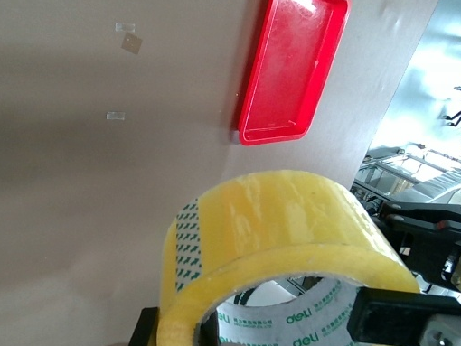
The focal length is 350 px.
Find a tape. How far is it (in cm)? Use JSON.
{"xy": [264, 227], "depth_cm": 12.5}
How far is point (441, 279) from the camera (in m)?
0.219
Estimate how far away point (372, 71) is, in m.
1.064
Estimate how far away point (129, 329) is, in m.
0.885
